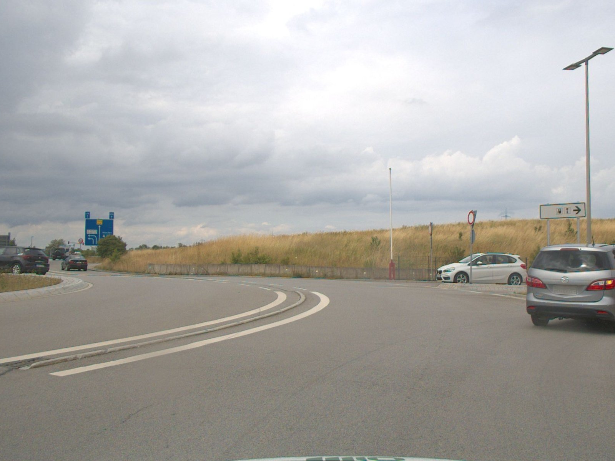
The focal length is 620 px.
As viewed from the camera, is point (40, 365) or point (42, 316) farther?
point (42, 316)

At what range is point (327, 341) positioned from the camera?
981 cm

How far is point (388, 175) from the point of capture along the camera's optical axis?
33871mm

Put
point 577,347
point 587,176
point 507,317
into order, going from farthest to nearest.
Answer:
point 587,176, point 507,317, point 577,347

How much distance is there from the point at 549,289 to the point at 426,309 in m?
4.64

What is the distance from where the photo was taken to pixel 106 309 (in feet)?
47.7

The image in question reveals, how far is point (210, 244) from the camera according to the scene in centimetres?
5436

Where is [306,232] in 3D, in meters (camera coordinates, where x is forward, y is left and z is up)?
(59.55, 0.12, -0.23)

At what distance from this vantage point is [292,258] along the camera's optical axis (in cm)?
4460

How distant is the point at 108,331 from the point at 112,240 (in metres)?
70.7

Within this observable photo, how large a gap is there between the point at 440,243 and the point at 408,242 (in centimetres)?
313

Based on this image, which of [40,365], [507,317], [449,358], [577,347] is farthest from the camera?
[507,317]

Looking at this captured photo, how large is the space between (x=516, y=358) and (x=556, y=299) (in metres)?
3.00

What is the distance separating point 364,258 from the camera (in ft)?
143

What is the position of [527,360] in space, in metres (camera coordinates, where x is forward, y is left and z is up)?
(8.21, -2.94, -1.66)

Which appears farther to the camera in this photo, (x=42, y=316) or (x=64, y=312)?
(x=64, y=312)

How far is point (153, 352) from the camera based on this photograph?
8884 mm

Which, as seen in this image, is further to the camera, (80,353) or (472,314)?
(472,314)

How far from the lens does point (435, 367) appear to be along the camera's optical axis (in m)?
7.85

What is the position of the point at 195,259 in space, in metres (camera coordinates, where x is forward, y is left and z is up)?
(49.95, 8.97, -2.20)

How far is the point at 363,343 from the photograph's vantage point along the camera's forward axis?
9666 millimetres

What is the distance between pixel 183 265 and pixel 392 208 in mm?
20093

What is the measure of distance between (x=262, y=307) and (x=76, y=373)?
8.41m
